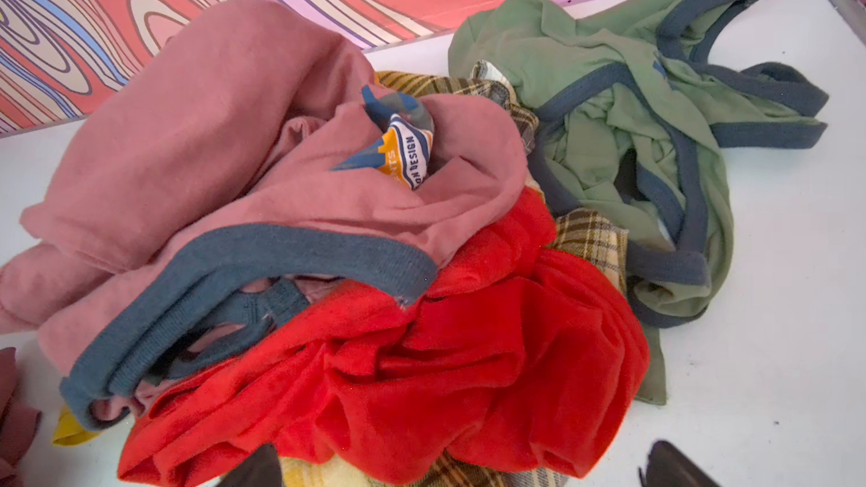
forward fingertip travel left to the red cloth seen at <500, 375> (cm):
7
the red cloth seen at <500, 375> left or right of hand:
right
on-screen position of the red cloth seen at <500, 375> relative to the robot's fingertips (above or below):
above
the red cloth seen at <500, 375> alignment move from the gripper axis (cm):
right by 2, down by 4
